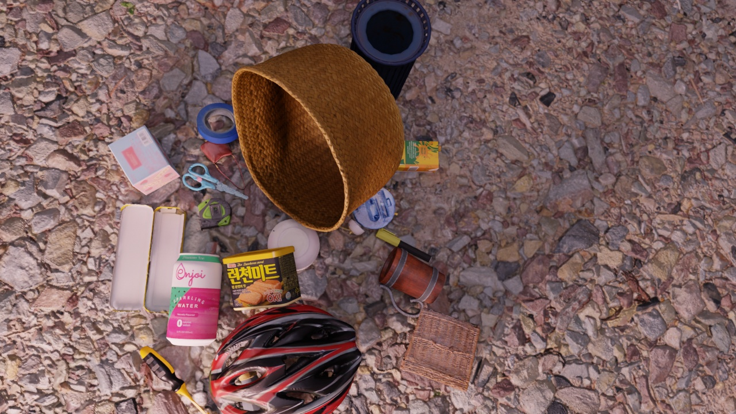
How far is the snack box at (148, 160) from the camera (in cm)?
101.5
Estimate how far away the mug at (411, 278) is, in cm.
105.3
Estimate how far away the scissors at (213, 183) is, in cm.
106.9
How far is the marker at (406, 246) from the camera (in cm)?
109.0
